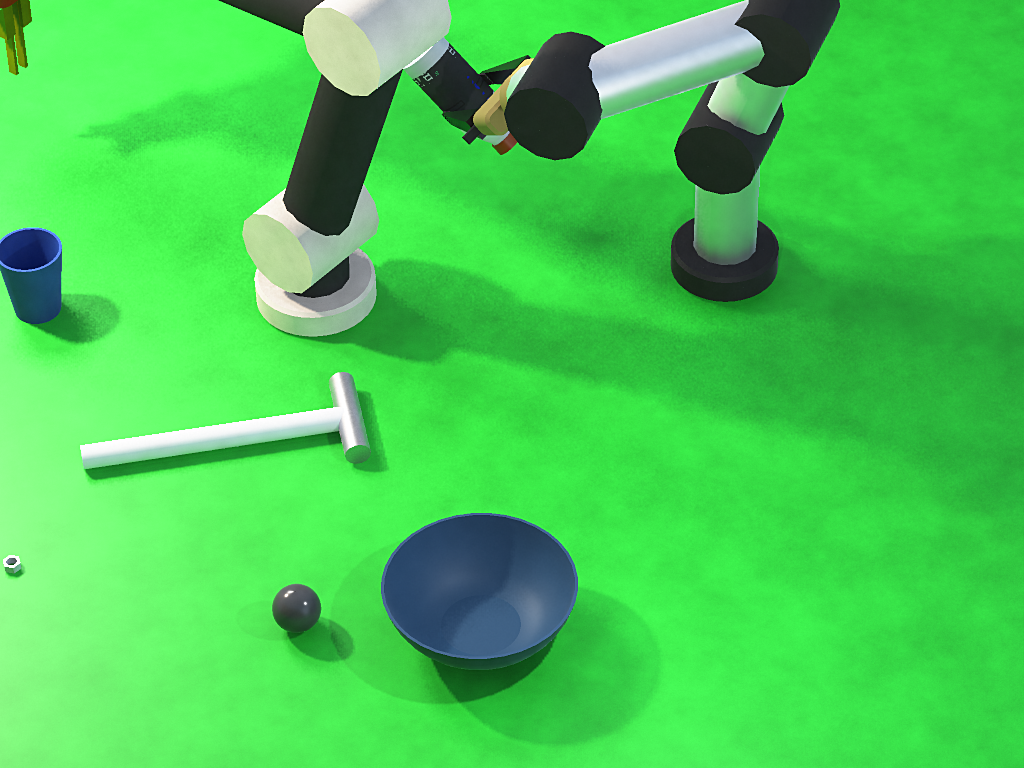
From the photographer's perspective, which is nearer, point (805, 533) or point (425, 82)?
point (805, 533)

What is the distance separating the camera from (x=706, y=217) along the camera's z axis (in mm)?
3332

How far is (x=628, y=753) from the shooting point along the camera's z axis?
2.929 m

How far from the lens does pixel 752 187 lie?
3.305m

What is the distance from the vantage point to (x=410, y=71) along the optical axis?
11.021ft

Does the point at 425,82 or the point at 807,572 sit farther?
the point at 425,82

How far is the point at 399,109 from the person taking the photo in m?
3.622

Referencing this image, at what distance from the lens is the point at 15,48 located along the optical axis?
3487 millimetres

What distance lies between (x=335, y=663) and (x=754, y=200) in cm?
70.2

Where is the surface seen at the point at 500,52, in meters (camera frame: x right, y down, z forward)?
(-0.014, -0.391, 3.696)

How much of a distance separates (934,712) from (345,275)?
32.16 inches

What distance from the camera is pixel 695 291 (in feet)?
11.071

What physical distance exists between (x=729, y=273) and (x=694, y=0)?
53.1 cm

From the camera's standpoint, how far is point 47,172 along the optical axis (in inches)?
139.83

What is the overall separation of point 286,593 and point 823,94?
3.273ft

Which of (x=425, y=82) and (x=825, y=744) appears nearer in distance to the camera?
(x=825, y=744)

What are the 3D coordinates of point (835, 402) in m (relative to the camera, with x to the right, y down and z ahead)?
(0.337, 0.019, 3.261)

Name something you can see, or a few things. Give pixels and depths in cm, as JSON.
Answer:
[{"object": "bowl", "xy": [479, 590], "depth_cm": 307.3}, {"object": "bottle", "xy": [454, 85], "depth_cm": 335.9}]
